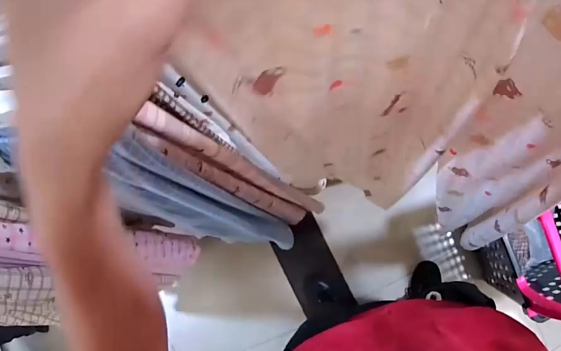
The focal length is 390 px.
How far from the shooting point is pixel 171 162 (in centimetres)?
45.0

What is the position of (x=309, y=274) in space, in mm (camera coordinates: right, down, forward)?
(108, 385, 1485)

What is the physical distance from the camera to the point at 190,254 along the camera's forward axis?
1213 millimetres

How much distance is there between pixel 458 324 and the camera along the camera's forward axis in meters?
0.38

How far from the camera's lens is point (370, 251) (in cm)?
142.4

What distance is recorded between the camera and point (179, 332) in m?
1.50

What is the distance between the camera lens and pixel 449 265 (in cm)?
136.5

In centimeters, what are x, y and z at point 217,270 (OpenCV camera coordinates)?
(-25.7, 37.1, 150.1)

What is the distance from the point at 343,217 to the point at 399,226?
214 millimetres

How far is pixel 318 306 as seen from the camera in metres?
1.48

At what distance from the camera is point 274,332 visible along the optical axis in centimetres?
145.8

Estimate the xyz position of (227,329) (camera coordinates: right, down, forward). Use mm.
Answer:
(-238, 619, 1496)

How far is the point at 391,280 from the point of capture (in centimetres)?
138.6
